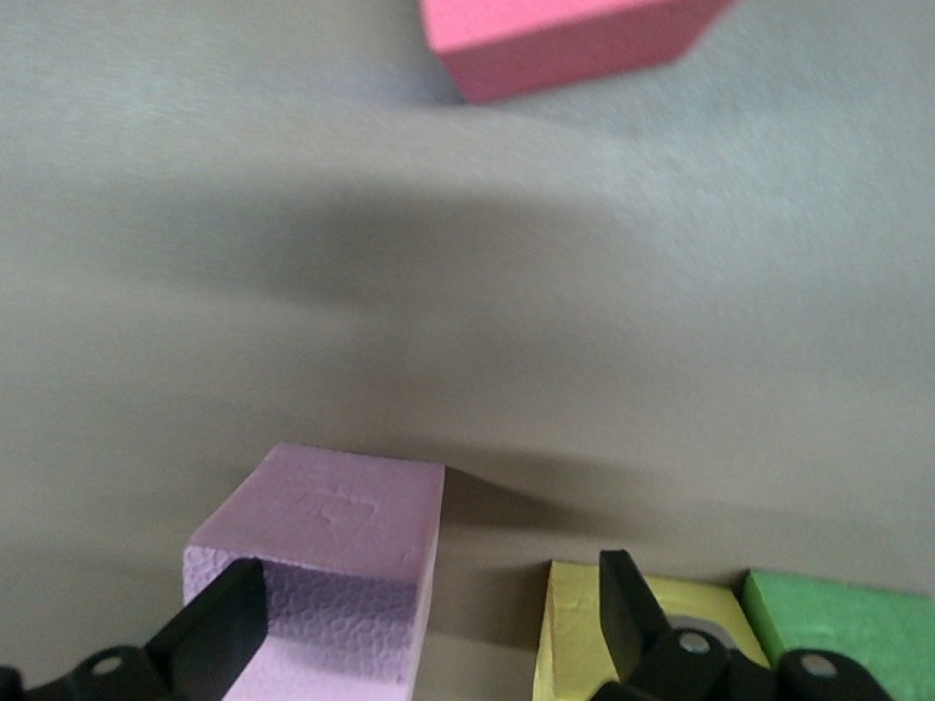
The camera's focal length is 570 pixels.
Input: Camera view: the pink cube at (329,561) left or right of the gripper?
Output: left
